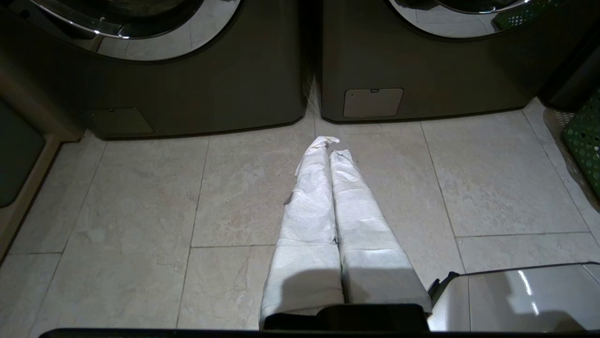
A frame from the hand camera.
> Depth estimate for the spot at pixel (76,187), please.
Somewhere near 918 mm.
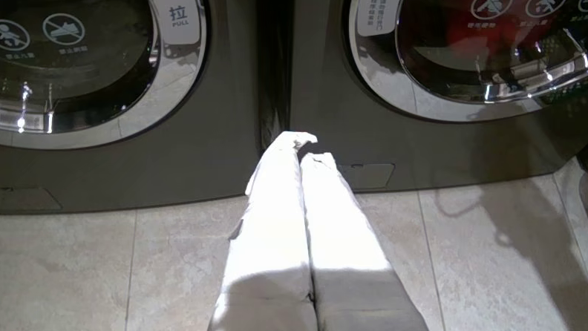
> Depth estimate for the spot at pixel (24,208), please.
Somewhere near 1079 mm.
